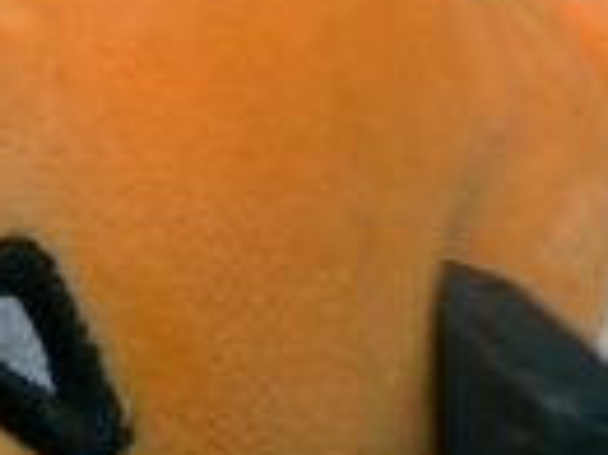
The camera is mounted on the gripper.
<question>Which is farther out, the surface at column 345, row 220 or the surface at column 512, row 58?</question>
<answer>That would be the surface at column 512, row 58.</answer>
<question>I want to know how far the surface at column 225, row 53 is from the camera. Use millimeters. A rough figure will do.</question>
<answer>Roughly 86 mm.</answer>
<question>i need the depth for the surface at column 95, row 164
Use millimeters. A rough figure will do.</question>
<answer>The surface at column 95, row 164 sits about 81 mm away.</answer>
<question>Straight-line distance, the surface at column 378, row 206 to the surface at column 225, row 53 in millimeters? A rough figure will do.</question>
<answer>Roughly 19 mm.</answer>
